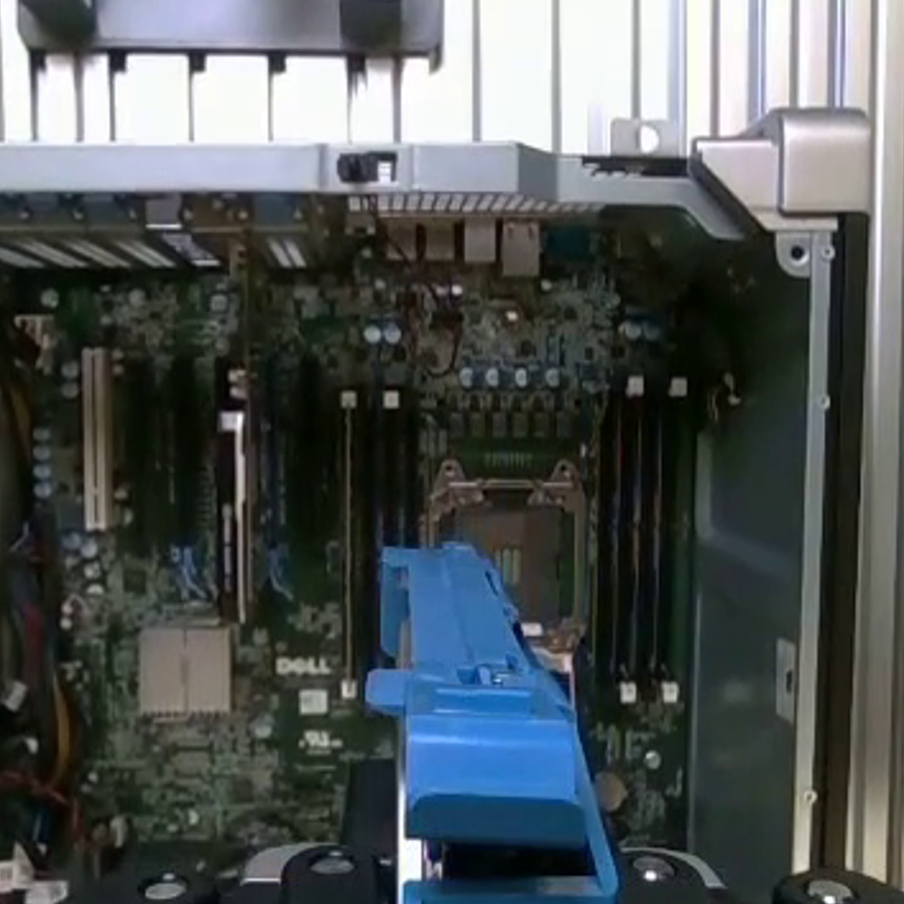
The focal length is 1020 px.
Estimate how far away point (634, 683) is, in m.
0.504
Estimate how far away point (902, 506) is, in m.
0.528
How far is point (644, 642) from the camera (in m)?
0.504
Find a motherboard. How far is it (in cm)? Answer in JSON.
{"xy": [254, 425], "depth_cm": 43.1}
